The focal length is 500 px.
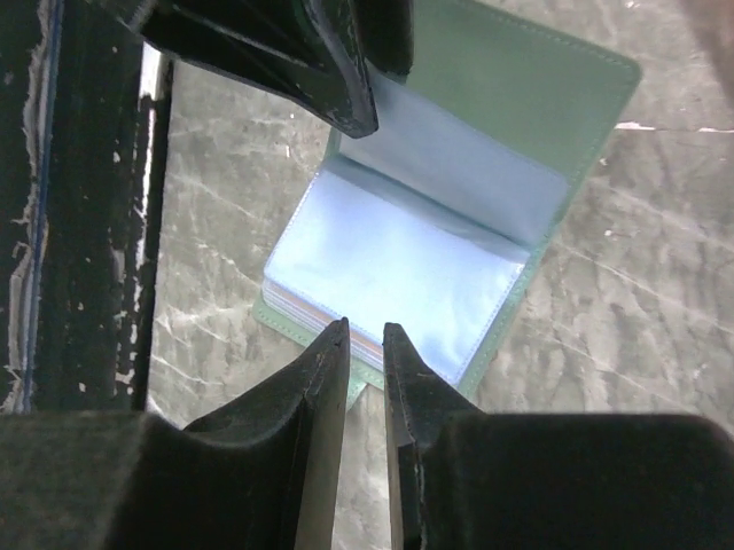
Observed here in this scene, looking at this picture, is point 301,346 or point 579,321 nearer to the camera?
point 579,321

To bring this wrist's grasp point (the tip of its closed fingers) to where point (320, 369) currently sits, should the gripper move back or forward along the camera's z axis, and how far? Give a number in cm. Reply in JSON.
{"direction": "back", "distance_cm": 4.6}

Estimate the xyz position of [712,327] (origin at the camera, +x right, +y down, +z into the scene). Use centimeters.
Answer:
(13.5, 2.0, 18.8)

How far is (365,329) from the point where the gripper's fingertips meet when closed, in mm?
52

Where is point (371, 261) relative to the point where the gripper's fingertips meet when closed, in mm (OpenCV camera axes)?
(3, -23, 53)

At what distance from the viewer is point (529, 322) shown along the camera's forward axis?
0.205m

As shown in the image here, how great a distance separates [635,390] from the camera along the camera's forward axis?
0.195 m

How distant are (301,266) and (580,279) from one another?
11.5cm

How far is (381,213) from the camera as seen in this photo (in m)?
0.204

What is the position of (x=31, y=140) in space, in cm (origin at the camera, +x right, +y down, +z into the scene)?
(-17.3, -6.9, 25.9)

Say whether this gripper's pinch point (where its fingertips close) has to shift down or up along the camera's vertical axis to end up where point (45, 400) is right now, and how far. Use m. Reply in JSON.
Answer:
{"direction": "down", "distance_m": 0.048}

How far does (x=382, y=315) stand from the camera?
7.90 inches

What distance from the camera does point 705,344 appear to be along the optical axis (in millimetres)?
189

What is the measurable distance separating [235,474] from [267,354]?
192mm

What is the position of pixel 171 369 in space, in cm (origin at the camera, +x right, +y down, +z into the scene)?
(-9.6, 4.6, 24.6)

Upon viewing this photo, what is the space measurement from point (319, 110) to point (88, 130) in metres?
0.153

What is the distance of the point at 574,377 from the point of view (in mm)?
201

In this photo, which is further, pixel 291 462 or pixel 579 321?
pixel 579 321

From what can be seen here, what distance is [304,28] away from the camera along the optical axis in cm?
13.5

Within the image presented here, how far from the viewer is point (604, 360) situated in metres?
0.198

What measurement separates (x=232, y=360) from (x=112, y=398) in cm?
6.9

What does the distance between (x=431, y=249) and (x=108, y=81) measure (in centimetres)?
18.7

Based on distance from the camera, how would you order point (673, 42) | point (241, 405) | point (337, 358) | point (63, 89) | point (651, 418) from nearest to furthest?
1. point (651, 418)
2. point (241, 405)
3. point (337, 358)
4. point (673, 42)
5. point (63, 89)

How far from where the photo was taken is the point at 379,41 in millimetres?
177

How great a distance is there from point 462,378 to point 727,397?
102mm

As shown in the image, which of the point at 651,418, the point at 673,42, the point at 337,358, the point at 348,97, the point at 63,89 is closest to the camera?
the point at 651,418

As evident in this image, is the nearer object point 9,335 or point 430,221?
point 430,221
